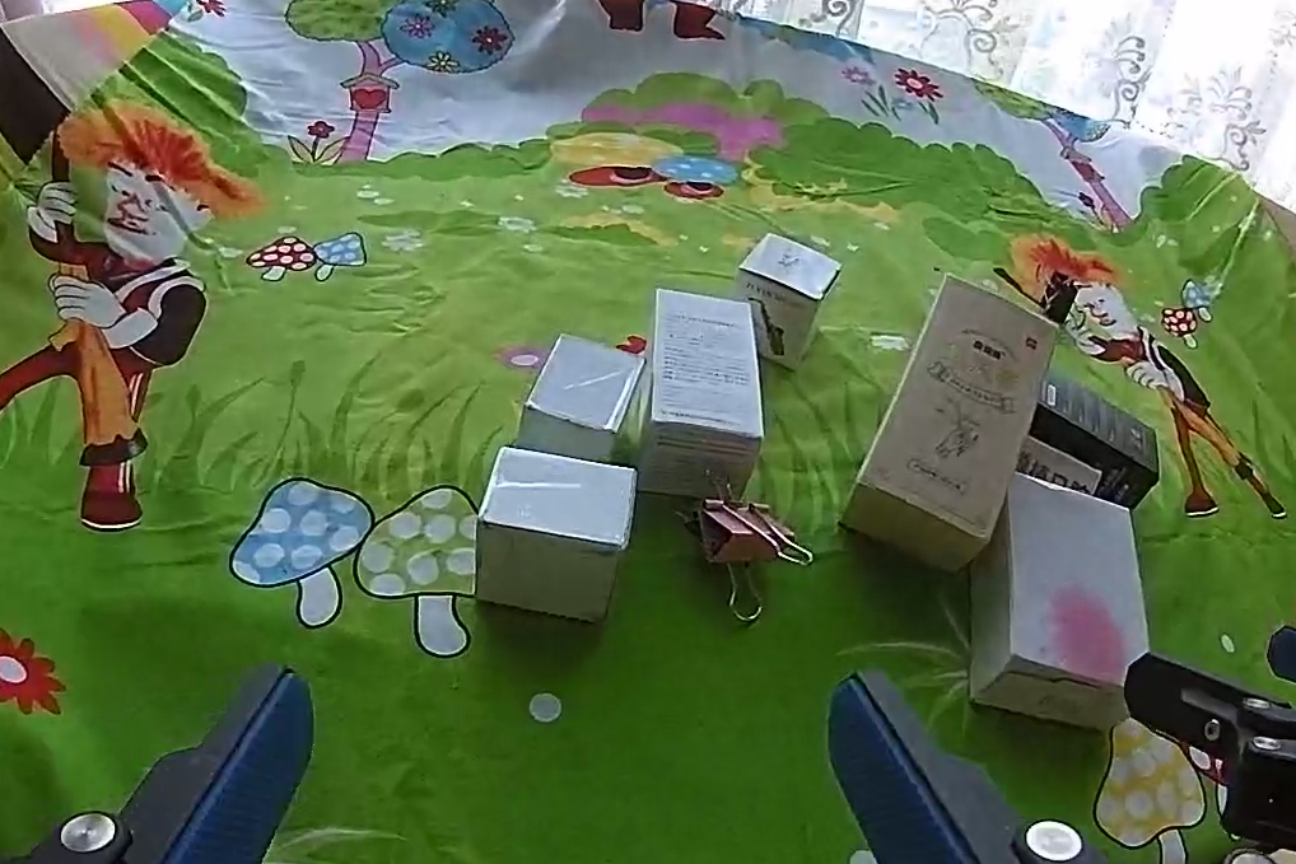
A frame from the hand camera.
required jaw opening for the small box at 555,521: 0.044 m
